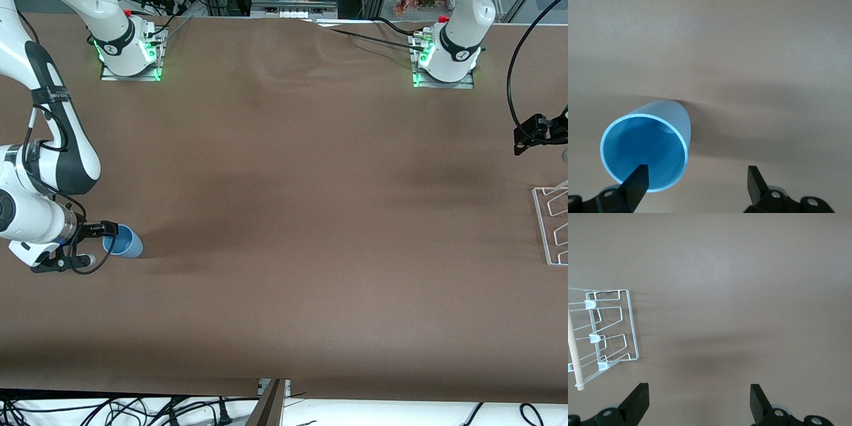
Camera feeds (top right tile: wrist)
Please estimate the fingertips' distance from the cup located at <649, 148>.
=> 83 mm
